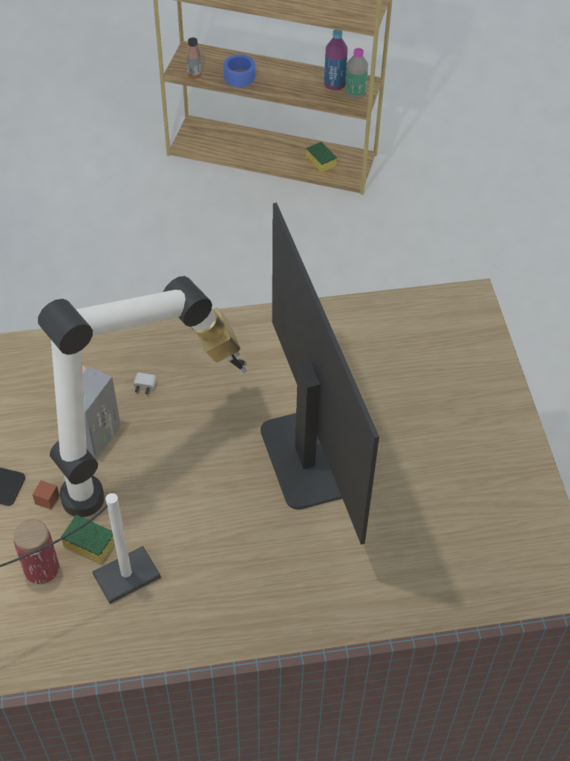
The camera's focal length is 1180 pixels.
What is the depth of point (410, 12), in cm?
450.2
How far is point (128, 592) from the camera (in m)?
2.18
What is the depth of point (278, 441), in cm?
238.5
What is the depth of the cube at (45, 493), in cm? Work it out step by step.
True size: about 4.7 cm
Edge pixels: (41, 506), (49, 483)
Size in the image = sqrt((49 - 41)^2 + (506 - 483)^2) = 24 px
Distance from the camera = focal length * true size / size in the image = 1180 * 4.7 / 24 = 231.1 cm
